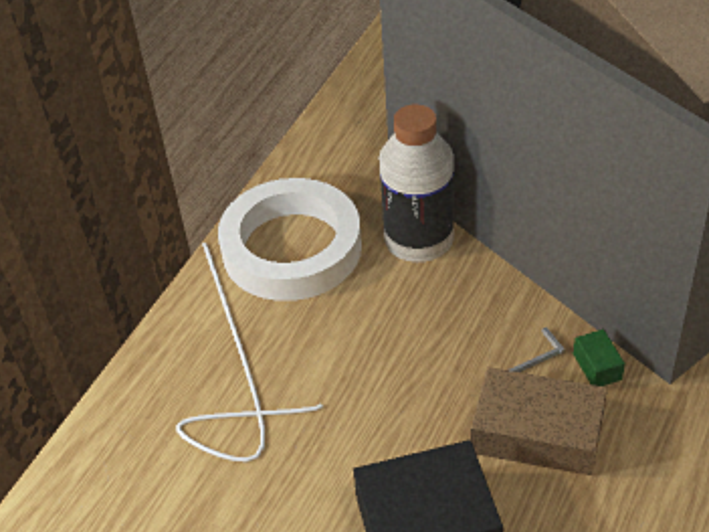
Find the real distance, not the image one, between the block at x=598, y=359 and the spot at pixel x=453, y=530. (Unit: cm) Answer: About 18.1cm apart.
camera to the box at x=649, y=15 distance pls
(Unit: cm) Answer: It's about 80.4cm away.
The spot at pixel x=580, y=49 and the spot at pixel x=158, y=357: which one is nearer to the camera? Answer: The spot at pixel x=580, y=49 is closer.
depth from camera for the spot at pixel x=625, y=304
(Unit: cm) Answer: The spot at pixel x=625, y=304 sits about 84.2cm away.
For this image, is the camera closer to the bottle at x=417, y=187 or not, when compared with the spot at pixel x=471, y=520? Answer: No
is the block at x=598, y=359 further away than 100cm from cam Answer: No
